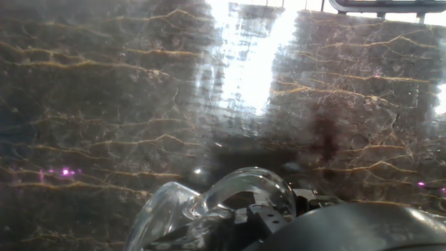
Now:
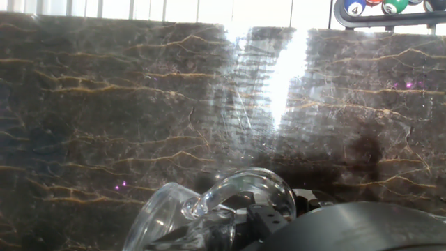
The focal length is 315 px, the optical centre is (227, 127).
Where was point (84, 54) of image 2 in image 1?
[56, 25]
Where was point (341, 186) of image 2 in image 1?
[328, 171]
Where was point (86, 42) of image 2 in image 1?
[58, 11]
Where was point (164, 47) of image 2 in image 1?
[147, 21]
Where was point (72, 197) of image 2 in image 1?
[43, 182]
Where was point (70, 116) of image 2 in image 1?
[39, 93]
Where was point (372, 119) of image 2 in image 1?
[360, 105]
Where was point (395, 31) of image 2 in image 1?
[386, 18]
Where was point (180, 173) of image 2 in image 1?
[164, 157]
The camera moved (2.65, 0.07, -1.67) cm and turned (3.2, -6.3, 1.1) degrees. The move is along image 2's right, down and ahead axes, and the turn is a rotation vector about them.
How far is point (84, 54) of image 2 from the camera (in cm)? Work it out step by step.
Same point in image 1: (56, 25)
Lens distortion: small
Corrected for the turn = (56, 25) rotated by (-3.2, 6.3, -1.1) degrees = (99, 51)
Disparity in x = 99 - 84 = 15 px
Pixels from centre = 99 - 227 = -128 px
Depth = (focal length * move right - pixels from centre * move ahead) / disparity = (315 * 2.65 - (-128) * (-1.67)) / 15 = (834.75 - 213.76) / 15 = 620.99 / 15 = 41.4 cm
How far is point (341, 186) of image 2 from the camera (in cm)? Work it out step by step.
Same point in image 1: (328, 171)
Lens distortion: small
Corrected for the turn = (328, 171) rotated by (-3.2, 6.3, -1.1) degrees = (370, 189)
Disparity in x = 370 - 341 = 29 px
Pixels from centre = 370 - 227 = 143 px
Depth = (focal length * move right - pixels from centre * move ahead) / disparity = (315 * 2.65 - 143 * (-1.67)) / 29 = (834.75 - (-238.81)) / 29 = 1073.56 / 29 = 37.0 cm
